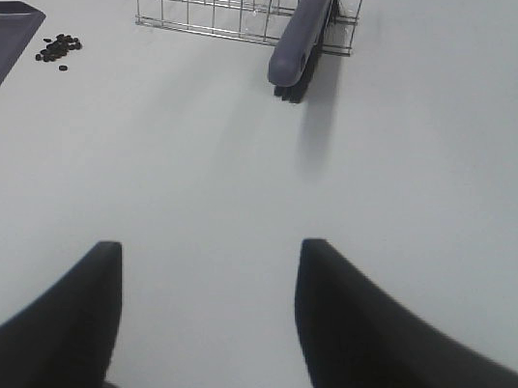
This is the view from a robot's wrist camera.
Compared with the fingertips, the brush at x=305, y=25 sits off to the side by 0.10 metres to the right.
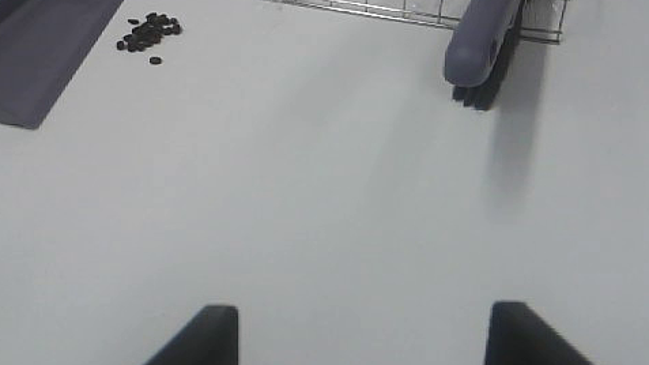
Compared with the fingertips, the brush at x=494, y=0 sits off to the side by 0.10 metres to the right.
